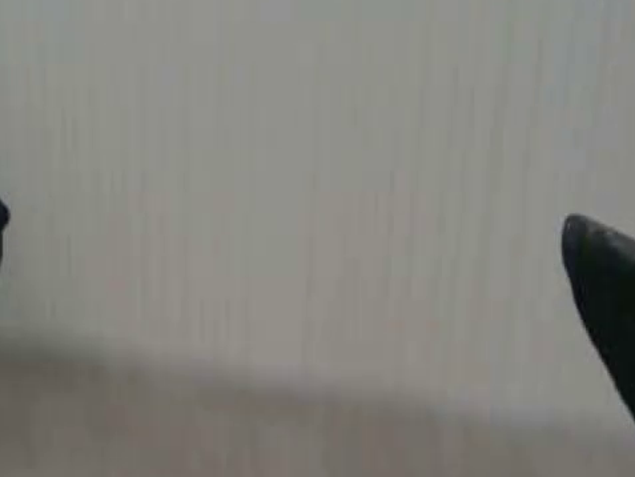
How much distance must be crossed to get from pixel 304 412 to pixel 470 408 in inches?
10.04

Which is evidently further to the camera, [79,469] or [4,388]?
[4,388]

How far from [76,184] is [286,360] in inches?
15.13

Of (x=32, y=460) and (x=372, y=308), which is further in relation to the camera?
(x=372, y=308)

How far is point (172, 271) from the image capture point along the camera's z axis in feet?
3.265

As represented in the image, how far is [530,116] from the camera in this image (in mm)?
919

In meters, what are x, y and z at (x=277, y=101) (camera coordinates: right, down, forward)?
(-0.058, -0.143, 0.928)

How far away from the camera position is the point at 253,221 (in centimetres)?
97.0

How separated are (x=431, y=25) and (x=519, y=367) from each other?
398 mm

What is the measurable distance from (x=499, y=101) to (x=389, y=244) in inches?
8.23

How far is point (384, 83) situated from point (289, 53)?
5.25 inches

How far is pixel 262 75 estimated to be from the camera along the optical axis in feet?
3.017

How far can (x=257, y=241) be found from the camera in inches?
38.52

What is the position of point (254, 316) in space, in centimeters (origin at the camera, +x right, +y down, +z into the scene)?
(-9.8, 9.2, 100.7)

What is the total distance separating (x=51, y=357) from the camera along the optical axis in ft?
3.342

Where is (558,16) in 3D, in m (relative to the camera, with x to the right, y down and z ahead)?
(0.308, -0.214, 0.887)

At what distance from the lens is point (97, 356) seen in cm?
103.1

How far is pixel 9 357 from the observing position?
100.7cm

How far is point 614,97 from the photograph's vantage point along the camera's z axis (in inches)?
35.77

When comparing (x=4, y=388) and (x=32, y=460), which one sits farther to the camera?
(x=4, y=388)

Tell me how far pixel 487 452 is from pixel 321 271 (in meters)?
0.299
